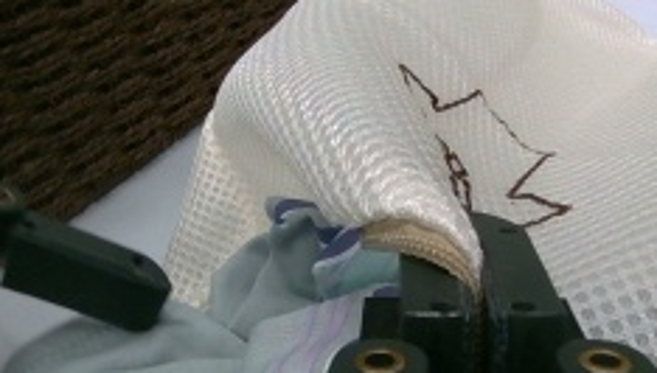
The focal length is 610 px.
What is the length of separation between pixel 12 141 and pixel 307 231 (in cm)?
18.2

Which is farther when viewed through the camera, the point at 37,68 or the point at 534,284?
the point at 37,68

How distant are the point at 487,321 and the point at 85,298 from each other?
0.393ft

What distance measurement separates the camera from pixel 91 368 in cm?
15.8

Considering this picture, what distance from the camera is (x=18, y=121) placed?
10.57 inches

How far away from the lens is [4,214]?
0.526 ft

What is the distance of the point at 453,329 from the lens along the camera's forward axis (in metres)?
0.076

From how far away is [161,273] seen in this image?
172mm

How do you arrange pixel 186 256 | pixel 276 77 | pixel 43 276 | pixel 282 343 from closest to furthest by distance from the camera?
pixel 282 343 → pixel 276 77 → pixel 43 276 → pixel 186 256

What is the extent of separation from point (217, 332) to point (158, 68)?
176mm

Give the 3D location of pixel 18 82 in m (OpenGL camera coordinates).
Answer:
(-0.123, 0.041, -0.264)

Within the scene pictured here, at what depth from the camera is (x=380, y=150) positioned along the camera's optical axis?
11.2cm

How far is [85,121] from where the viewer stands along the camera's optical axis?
0.289 metres

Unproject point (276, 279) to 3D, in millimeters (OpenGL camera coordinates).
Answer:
(-13, -25, -163)

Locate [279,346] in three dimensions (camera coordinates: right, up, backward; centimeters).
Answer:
(-0.9, -3.1, -11.8)

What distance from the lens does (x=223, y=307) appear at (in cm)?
18.1

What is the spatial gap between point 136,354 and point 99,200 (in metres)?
0.158

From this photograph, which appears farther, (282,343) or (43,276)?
(43,276)

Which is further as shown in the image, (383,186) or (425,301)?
(383,186)

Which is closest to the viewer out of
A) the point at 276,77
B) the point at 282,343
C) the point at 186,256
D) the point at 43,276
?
the point at 282,343

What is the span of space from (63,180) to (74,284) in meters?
0.138

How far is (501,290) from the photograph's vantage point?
0.080m

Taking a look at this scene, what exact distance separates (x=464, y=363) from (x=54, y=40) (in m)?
0.245
